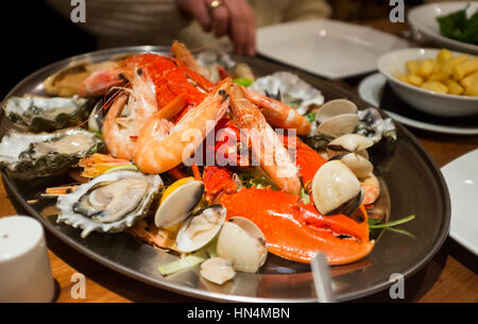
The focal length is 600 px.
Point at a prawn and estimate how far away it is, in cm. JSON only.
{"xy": [265, 142], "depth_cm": 52.8}
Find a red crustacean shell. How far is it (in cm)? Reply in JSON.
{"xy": [300, 226], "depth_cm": 46.3}
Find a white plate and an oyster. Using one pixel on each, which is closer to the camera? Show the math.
White plate: pixel (326, 47), depth ≈ 92.9 cm
Oyster: pixel (109, 202), depth ≈ 46.1 cm
Compare the depths: 46.1 < 92.9
Answer: oyster
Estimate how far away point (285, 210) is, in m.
0.474
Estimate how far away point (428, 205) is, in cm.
50.5
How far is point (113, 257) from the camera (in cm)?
42.8
